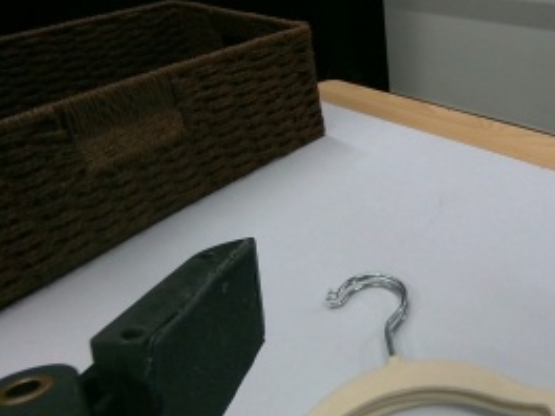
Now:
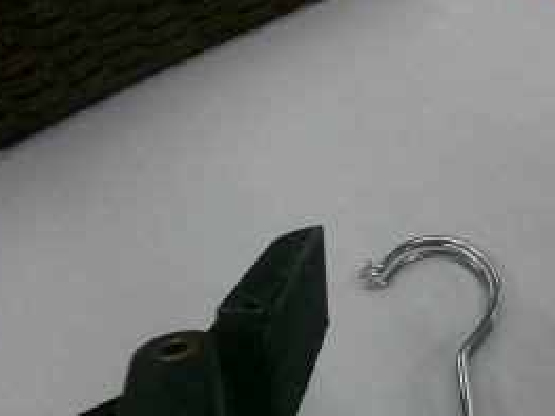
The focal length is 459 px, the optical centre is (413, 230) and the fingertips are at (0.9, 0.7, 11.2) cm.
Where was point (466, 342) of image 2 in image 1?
[390, 324]
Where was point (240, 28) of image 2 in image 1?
[235, 177]
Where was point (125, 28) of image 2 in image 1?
[164, 184]
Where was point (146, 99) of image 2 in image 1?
[175, 226]
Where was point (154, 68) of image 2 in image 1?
[179, 206]
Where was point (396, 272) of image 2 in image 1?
[348, 297]
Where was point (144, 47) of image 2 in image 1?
[175, 193]
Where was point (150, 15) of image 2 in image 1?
[181, 174]
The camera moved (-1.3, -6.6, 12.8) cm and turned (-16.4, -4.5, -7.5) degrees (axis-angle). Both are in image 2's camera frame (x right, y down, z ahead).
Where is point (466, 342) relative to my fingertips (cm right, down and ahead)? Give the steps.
Match in image 1: (390, 324)
Lens distortion: small
Corrected for the turn = (390, 324) rotated by (16.4, 4.5, 7.5) degrees = (423, 190)
Shift in y = 190 − 342 = -152 px
Pixels from centre = 190 − 230 = -40 px
Depth = (focal length × move down − pixels from centre × move ahead) ÷ shift = (459 × (-6.6) − (-40) × 12.8) ÷ (-152) = (-3029.4 − (-512)) ÷ (-152) = -2517.4 ÷ (-152) = 16.6 cm
Right of the camera = (x − centre x) × depth ÷ focal length = (466 − 413) × 16.6 ÷ 459 = 1.9 cm
Down from the camera = (y − centre y) × depth ÷ focal length = (342 − 230) × 16.6 ÷ 459 = 4.1 cm
From the fingertips = (right, down, depth) − fingertips = (1.9, 4.1, 16.6) − (0.9, 0.7, 11.2) = (1.0, 3.4, 5.4) cm
If I closed now, would that point be between the fingertips? no
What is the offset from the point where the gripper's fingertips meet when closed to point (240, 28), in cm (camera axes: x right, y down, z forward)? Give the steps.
Match in image 1: (235, 177)
Lens distortion: small
Corrected for the turn = (235, 177) rotated by (16.4, 4.5, 7.5) degrees = (280, 16)
Shift in x = 280 − 240 = 40 px
Pixels from centre = 280 − 413 = -133 px
Depth = (focal length × move right − pixels from centre × move ahead) ÷ shift = (459 × (-1.3) − (-133) × 12.8) ÷ 40 = (-596.7 − (-1702.4)) ÷ 40 = 1105.7 ÷ 40 = 27.6 cm
Right of the camera ≈ -10.5 cm
Down from the camera ≈ -12.3 cm
From the fingertips = (right, down, depth) − fingertips = (-10.5, -12.3, 27.6) − (0.9, 0.7, 11.2) = (-11.4, -13.0, 16.4) cm
If I closed now, would that point be between the fingertips? no
